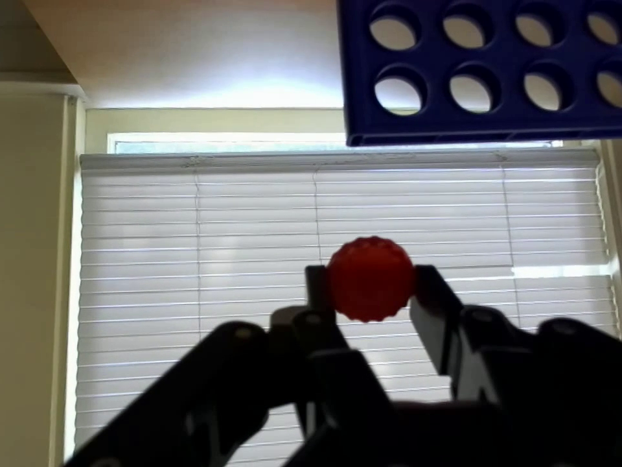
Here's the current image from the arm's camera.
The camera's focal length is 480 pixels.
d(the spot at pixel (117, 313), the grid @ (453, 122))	0.620 m
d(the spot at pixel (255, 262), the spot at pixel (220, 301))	0.082 m
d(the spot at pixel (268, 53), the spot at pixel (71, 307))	0.456 m
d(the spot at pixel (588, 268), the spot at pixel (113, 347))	0.795 m
